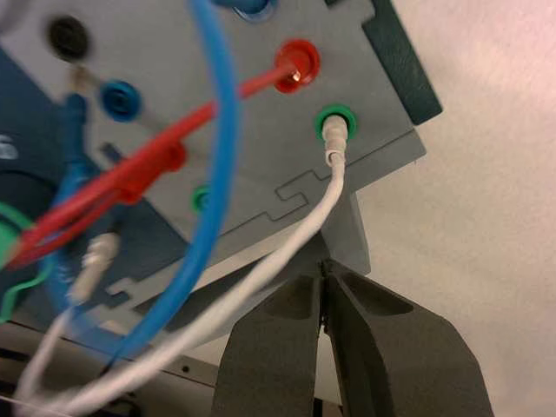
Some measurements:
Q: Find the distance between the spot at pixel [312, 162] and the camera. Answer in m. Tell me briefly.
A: The camera sees the spot at pixel [312, 162] at a depth of 0.126 metres.
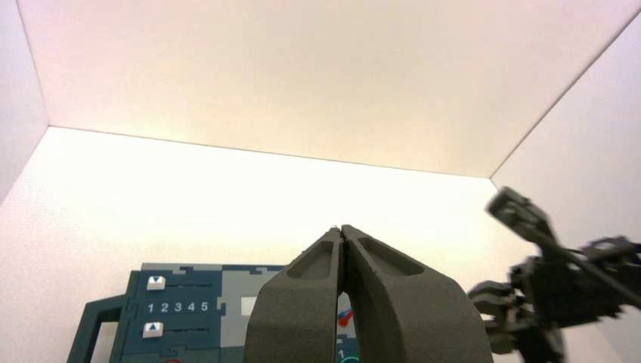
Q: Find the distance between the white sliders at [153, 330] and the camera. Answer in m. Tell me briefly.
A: The camera sees the white sliders at [153, 330] at a depth of 0.360 metres.
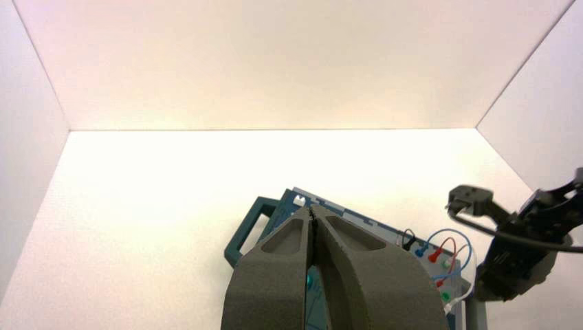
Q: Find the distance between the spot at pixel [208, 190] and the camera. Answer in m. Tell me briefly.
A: The camera sees the spot at pixel [208, 190] at a depth of 0.615 metres.
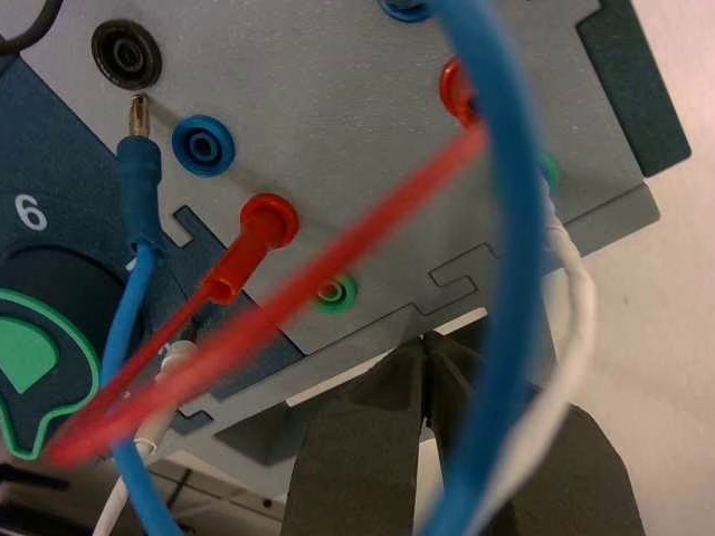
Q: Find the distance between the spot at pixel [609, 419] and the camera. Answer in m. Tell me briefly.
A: The camera sees the spot at pixel [609, 419] at a depth of 0.245 metres.
